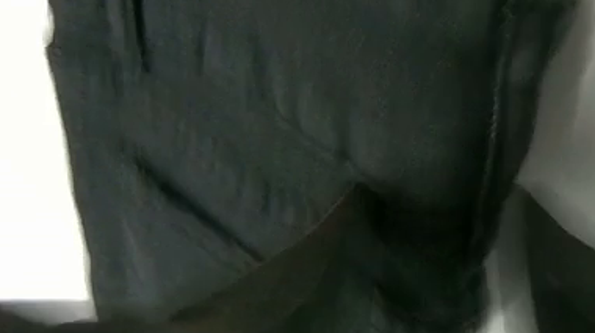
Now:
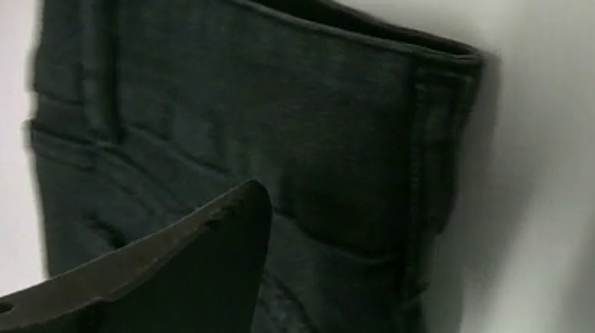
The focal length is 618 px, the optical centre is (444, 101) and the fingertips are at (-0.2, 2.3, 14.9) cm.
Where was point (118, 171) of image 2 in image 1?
[146, 99]
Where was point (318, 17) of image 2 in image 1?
out of view
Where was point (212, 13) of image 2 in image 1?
out of view
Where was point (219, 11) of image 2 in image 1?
out of view
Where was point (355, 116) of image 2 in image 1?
[429, 50]
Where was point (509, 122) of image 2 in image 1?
out of view
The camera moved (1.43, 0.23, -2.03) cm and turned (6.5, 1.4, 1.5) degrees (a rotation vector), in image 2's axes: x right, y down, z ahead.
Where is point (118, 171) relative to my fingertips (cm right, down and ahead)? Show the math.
Match in image 1: (146, 99)
Lens distortion: small
Corrected for the turn = (146, 99) rotated by (-6.5, -1.4, -1.5) degrees = (126, 178)
Disparity in x = 126 - 118 = 8 px, too small to triangulate
Estimated depth ≈ 21.9 cm
Right of the camera = (x - centre x) × depth / focal length = (118 - 444) × 21.9 / 618 = -11.6 cm
Down from the camera = (y - centre y) × depth / focal length = (171 - 101) × 21.9 / 618 = 2.5 cm
From the fingertips = (right, down, depth) - fingertips = (-11.6, 2.5, 21.9) - (-0.2, 2.3, 14.9) = (-11.4, 0.2, 7.0) cm
Between the fingers? no
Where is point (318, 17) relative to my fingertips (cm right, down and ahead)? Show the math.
Match in image 1: out of view, so can't triangulate
Estimated depth ≈ 17.2 cm
Right of the camera = (x - centre x) × depth / focal length = (318 - 444) × 17.2 / 618 = -3.5 cm
Down from the camera = (y - centre y) × depth / focal length = (17 - 101) × 17.2 / 618 = -2.3 cm
From the fingertips = (right, down, depth) - fingertips = (-3.5, -2.3, 17.2) - (-0.2, 2.3, 14.9) = (-3.3, -4.6, 2.3) cm
Between the fingers? no
